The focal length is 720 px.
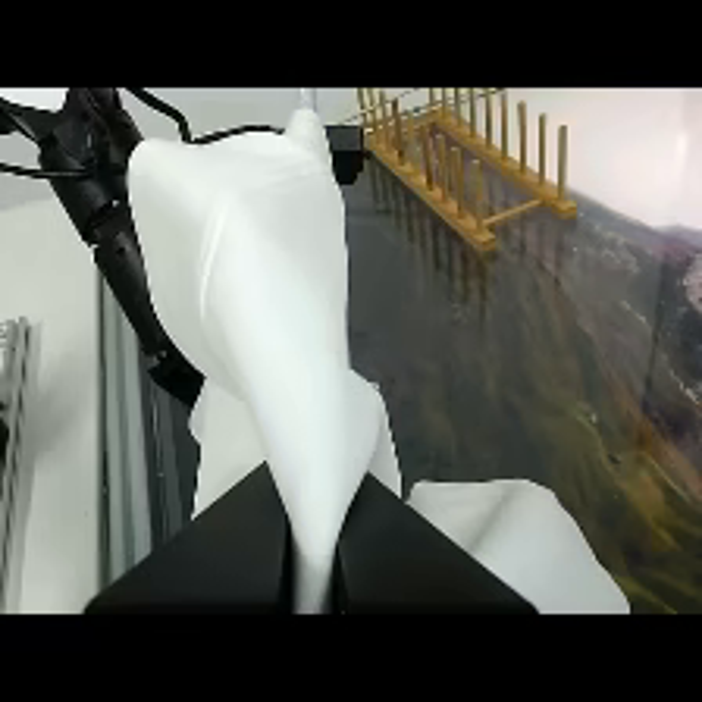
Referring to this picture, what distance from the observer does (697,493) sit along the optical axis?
0.54 meters

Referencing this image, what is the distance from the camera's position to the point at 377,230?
91.0cm

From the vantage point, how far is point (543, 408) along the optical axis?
0.64 m

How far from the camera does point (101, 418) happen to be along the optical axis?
737mm

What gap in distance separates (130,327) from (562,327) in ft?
1.57

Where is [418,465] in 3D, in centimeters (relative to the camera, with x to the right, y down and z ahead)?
(9.7, 6.5, 61.4)

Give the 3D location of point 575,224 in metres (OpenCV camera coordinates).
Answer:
(0.315, -0.192, 0.838)

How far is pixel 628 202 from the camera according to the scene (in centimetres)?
84.7

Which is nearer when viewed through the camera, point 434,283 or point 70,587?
point 70,587

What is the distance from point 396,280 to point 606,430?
1.017 ft

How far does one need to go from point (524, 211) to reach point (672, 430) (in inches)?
15.10

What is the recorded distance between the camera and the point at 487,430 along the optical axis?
0.63 m

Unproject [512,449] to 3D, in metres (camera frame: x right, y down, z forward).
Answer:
(0.176, 0.052, 0.608)

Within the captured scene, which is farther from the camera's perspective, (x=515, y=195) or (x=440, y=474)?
(x=515, y=195)

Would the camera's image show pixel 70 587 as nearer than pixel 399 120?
Yes

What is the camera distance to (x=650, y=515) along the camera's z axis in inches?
21.17

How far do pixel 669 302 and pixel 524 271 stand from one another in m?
0.15

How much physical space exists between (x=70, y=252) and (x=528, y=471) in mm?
710

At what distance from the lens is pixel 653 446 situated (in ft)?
1.91

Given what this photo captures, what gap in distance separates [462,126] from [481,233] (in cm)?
28.5

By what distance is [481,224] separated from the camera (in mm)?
871
